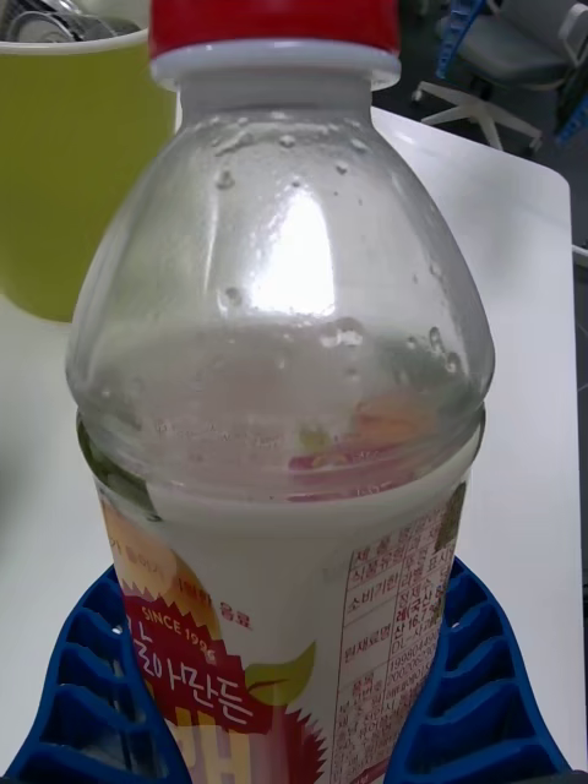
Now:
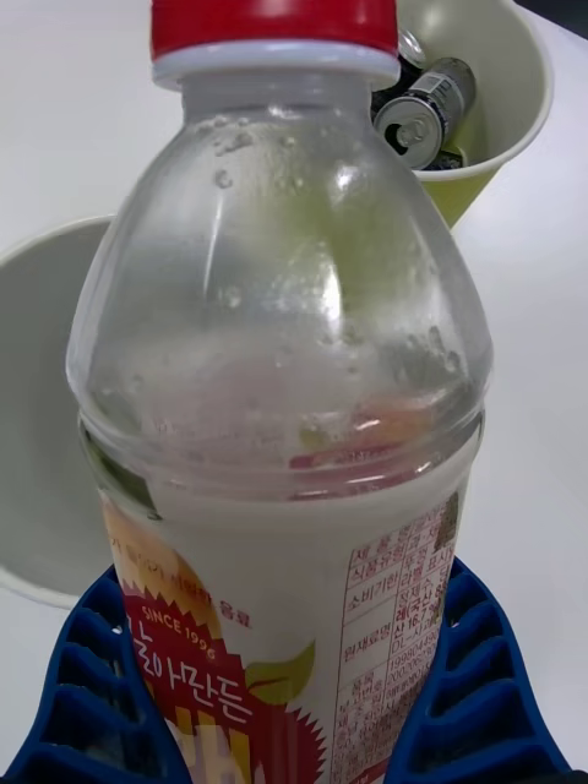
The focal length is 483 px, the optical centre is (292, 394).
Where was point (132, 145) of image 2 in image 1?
out of view
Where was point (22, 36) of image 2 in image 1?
out of view
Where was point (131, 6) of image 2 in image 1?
out of view
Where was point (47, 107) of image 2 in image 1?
out of view
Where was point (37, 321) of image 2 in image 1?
out of view
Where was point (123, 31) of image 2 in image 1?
out of view
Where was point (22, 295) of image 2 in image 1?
out of view
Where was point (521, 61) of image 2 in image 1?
out of view
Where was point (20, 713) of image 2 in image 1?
out of view
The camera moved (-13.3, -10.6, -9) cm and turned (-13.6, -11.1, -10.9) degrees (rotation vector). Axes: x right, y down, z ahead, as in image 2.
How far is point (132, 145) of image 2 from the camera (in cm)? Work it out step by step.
Same point in image 1: out of view, so can't triangulate
Depth: about 53.4 cm
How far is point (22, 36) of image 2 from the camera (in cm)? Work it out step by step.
Same point in image 1: out of view, so can't triangulate
Depth: about 56.7 cm
